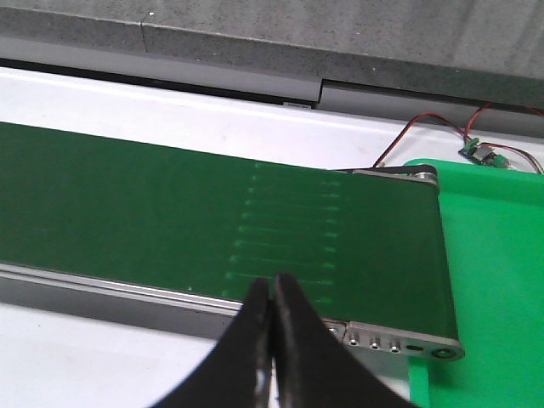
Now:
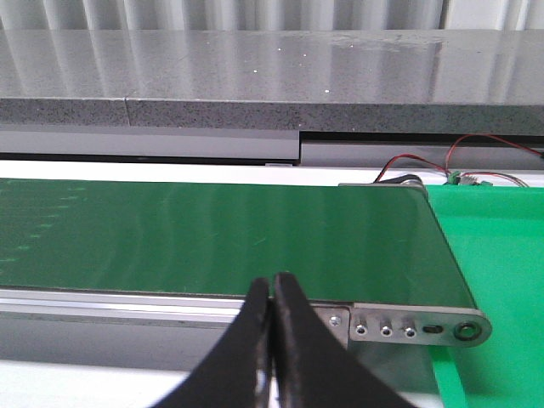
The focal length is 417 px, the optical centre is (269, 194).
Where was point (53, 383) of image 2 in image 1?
[88, 337]
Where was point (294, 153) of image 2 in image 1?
[314, 95]
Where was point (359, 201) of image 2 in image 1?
[371, 195]
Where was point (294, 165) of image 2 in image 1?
[313, 108]
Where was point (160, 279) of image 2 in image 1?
[181, 273]
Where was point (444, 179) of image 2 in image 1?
[462, 144]
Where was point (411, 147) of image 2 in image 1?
[436, 103]
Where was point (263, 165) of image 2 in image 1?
[281, 104]
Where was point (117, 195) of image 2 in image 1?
[138, 161]
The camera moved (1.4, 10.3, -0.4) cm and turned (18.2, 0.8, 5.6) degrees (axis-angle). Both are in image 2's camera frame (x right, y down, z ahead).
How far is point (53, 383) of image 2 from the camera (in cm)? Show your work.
In image 1: (88, 337)
Lens distortion: small
Corrected for the turn = (88, 337) rotated by (-18.2, -0.8, -5.6) degrees = (70, 534)
Shift in y = 534 - 383 = 151 px
Pixels from centre = 534 - 194 = 340 px
Depth = (focal length * move down - pixels from centre * move ahead) / shift = (417 * 10.3 - 340 * (-0.4)) / 151 = (4295.1 - (-136)) / 151 = 4431.1 / 151 = 29.3 cm
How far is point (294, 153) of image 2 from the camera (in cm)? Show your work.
In image 1: (314, 95)
Lens distortion: small
Corrected for the turn = (314, 95) rotated by (-18.2, -0.8, -5.6) degrees = (304, 226)
Shift in y = 226 - 153 = 73 px
Pixels from centre = 226 - 194 = 32 px
Depth = (focal length * move down - pixels from centre * move ahead) / shift = (417 * 10.3 - 32 * (-0.4)) / 73 = (4295.1 - (-12.8)) / 73 = 4307.9 / 73 = 59.0 cm
